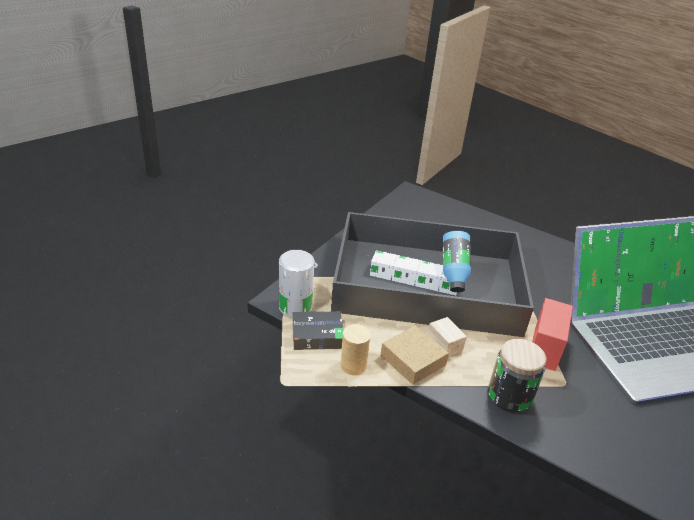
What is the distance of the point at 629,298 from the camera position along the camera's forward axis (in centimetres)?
122.9

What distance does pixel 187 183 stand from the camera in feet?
9.11

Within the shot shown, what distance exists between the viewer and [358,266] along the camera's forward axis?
1.32m

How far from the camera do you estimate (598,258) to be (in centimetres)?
118.6

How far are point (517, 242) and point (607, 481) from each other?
1.765ft

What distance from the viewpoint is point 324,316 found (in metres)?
1.14

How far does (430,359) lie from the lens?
1063 millimetres

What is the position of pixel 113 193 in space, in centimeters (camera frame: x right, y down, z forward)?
(-103.5, -29.4, 266.1)

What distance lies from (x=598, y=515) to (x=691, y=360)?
24.90 inches

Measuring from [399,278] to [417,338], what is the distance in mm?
202

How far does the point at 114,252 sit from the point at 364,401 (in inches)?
45.95

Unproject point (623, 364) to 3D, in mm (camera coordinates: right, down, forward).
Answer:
(510, 193, 1119)

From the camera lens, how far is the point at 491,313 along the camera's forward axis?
1150mm

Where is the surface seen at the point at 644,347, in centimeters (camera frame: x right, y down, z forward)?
(56.8, 16.7, 115.9)

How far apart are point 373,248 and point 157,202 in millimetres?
1549

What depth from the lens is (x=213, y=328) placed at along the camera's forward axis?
6.619 ft

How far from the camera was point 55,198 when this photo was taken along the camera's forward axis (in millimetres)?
2595

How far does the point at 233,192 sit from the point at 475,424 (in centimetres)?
197.0
